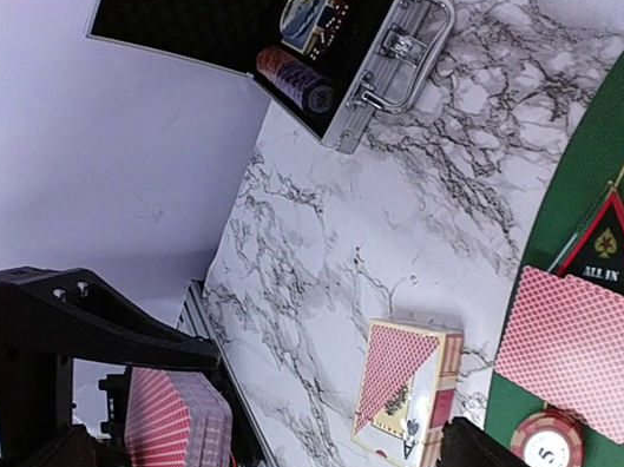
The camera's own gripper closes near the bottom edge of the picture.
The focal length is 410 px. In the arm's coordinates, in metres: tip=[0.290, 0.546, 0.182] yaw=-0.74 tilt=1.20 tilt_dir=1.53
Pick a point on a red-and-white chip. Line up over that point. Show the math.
Red-and-white chip: at (549, 442)
Spot straight below the gripper: (533, 394)
Gap right in the picture ~ 0.012 m
Gap up in the picture ~ -0.025 m
Picture right, in the arm's axes = (cos(yaw), sin(yaw)) = (cos(-0.74), sin(-0.74)) = (0.738, -0.674)
Picture up, in the arm's axes = (-sin(yaw), cos(yaw)) = (0.674, 0.738)
Move = gap right * picture right + gap up * picture up = 0.012 * (0.738, -0.674) + (-0.025) * (0.674, 0.738) = (-0.008, -0.027) m
Target = tip + move = (0.290, 0.546) + (-0.008, -0.027) = (0.282, 0.519) m
Distance to move = sqrt((-0.008)**2 + (-0.027)**2) = 0.028 m
Lined up already (within 0.02 m)? 0.028 >= 0.02, so no
